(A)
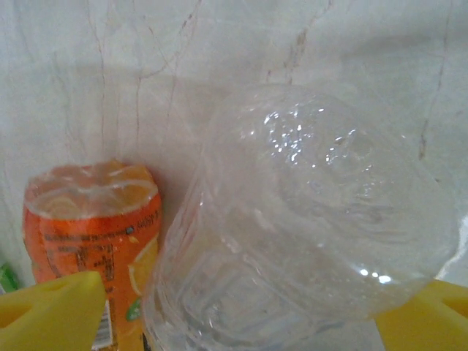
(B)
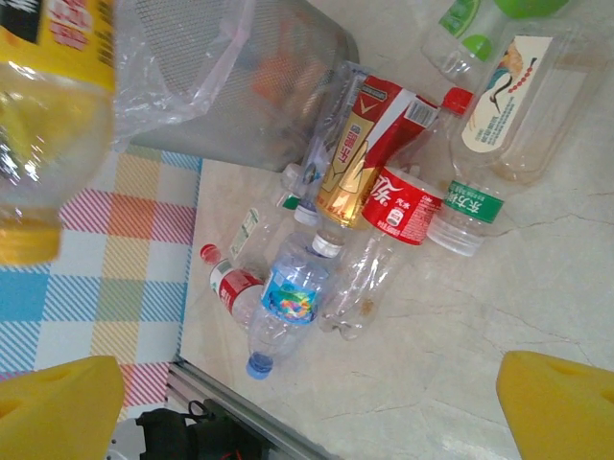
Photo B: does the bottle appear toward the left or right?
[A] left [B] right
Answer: B
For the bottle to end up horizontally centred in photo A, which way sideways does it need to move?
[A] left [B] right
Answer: A
